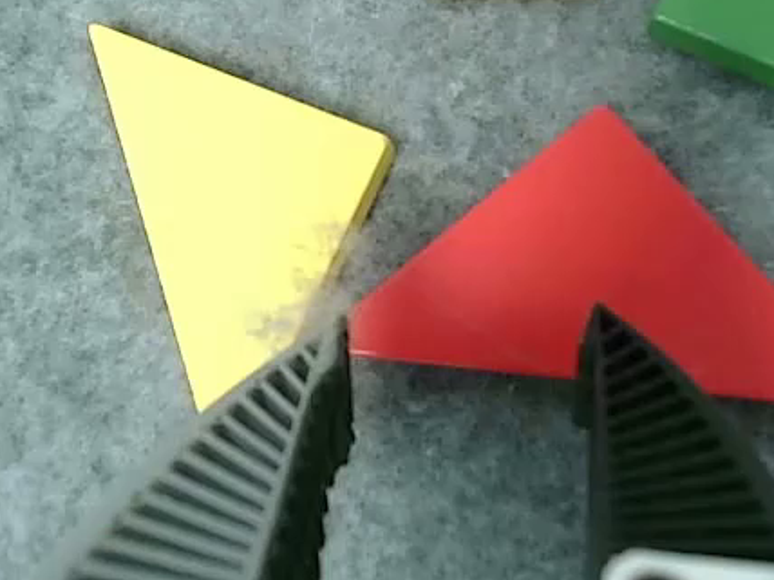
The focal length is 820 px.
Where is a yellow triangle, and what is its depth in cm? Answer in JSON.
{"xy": [237, 197], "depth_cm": 13.9}
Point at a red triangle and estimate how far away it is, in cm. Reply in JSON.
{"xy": [603, 264], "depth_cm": 13.1}
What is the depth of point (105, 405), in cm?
13.9
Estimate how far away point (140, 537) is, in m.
0.084
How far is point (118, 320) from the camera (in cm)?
14.2
